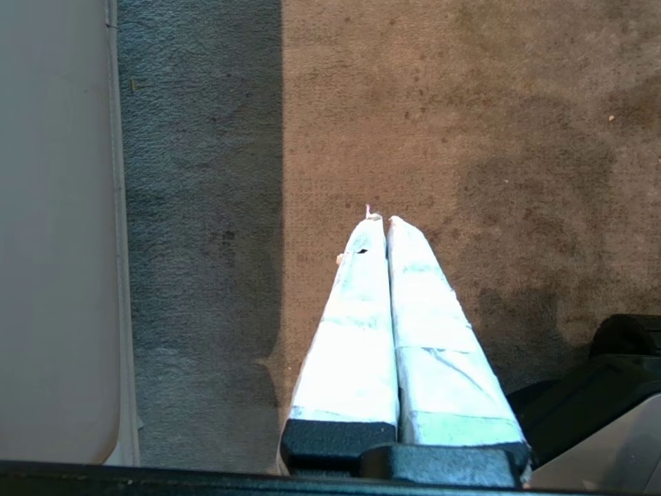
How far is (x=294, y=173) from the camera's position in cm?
57.1

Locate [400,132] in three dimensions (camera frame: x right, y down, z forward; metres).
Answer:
(0.087, -0.143, 0.556)

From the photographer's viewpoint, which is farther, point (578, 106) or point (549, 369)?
point (549, 369)

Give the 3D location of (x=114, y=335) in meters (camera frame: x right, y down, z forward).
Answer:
(-0.197, 0.080, 0.409)

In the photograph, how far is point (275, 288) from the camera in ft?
1.94

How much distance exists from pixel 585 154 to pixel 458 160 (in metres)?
0.16

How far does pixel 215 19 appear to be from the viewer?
0.56 metres

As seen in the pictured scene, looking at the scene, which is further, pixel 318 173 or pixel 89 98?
pixel 318 173

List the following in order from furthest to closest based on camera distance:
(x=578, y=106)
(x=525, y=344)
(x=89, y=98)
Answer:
(x=525, y=344) → (x=578, y=106) → (x=89, y=98)

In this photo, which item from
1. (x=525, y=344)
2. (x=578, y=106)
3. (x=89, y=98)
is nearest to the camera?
(x=89, y=98)

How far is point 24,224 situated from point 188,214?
0.31 m

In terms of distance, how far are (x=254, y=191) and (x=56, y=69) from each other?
0.938 feet

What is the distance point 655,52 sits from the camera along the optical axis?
0.53 meters

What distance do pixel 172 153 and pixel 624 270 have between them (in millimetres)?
599

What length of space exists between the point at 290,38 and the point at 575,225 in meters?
0.43

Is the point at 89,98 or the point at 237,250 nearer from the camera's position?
the point at 89,98

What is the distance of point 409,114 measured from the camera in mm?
553

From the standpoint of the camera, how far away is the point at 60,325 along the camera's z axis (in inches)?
12.33

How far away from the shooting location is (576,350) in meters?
0.58

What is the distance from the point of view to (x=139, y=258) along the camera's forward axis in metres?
0.59

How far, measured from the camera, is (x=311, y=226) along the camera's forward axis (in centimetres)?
57.8

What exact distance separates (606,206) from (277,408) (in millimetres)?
504

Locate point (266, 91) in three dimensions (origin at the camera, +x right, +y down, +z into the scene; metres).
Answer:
(-0.080, -0.194, 0.561)
